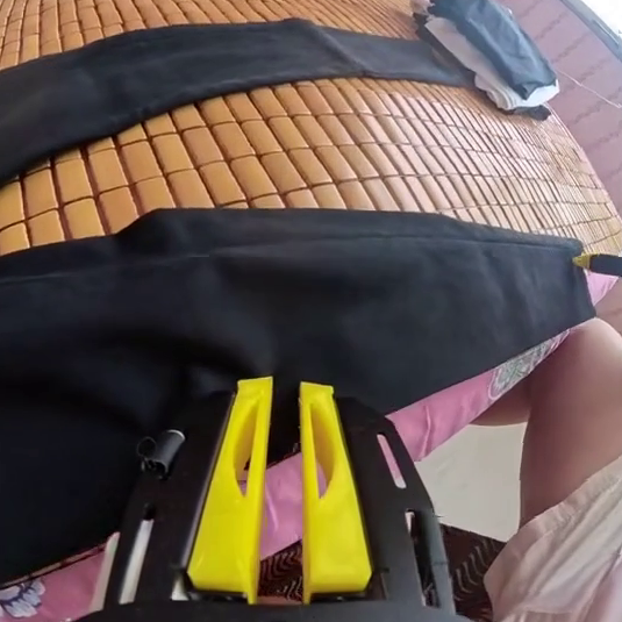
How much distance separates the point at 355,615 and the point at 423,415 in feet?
0.665

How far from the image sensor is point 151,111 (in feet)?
0.724

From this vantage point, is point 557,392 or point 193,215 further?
point 557,392

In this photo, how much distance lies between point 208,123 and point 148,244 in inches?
5.36

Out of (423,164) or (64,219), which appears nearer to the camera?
(64,219)

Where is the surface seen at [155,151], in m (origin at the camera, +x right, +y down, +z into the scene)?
(-0.110, -0.122, 0.215)

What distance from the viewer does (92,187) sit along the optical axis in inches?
7.34

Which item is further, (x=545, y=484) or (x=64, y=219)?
(x=545, y=484)

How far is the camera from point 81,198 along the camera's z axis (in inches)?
7.15

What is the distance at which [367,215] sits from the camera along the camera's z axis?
0.798 feet

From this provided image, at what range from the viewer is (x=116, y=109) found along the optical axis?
8.08 inches

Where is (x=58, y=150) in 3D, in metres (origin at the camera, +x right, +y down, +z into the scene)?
(-0.174, -0.126, 0.181)

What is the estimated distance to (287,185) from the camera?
0.241m

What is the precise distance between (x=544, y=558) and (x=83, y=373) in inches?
14.74

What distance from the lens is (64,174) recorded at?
181mm

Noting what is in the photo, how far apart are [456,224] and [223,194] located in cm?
19.6

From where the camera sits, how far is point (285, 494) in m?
0.166

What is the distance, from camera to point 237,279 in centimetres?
17.4

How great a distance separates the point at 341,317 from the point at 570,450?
33.2cm

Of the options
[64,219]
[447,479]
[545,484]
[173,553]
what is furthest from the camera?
[447,479]

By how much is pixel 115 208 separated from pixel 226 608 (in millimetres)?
221

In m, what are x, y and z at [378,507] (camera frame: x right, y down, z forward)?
(0.017, 0.047, 0.069)

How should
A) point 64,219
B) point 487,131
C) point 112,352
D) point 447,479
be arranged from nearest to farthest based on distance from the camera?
point 112,352 < point 64,219 < point 487,131 < point 447,479
